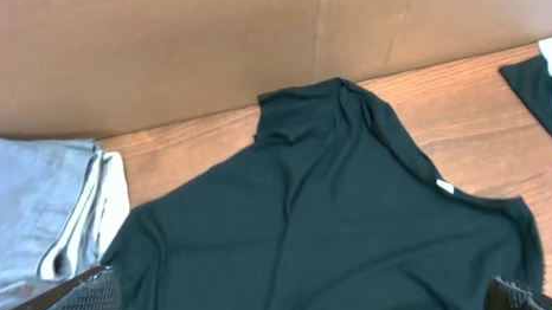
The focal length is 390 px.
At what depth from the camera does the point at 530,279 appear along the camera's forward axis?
51.7cm

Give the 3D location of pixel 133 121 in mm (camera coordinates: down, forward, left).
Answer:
(-55, 640, 230)

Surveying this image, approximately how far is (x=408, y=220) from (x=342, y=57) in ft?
0.93

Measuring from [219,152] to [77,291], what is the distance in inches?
22.55

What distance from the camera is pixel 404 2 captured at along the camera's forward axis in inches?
21.88

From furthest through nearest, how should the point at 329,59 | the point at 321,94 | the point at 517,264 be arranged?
the point at 321,94, the point at 329,59, the point at 517,264

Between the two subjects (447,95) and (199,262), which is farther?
(447,95)

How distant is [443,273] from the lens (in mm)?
533

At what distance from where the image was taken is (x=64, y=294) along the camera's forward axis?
7.9 centimetres

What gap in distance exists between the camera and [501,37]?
2.279 ft

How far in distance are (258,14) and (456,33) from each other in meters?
0.37

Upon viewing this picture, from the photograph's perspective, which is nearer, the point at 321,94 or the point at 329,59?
the point at 329,59

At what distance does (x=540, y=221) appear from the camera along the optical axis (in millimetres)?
560

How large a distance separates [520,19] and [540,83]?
0.402 feet

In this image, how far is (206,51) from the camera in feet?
1.77

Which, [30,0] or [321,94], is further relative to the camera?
[321,94]

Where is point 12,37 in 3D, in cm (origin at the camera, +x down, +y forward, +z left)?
(-13.1, 44.3, 29.1)

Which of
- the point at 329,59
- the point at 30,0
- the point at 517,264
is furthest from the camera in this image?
the point at 329,59

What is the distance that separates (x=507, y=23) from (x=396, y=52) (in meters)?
0.22

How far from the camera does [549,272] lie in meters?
0.53

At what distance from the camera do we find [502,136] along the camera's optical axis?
0.63 meters

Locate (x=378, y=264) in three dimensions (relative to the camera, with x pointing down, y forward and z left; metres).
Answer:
(0.158, 0.546, -0.148)

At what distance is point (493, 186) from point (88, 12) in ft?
2.01
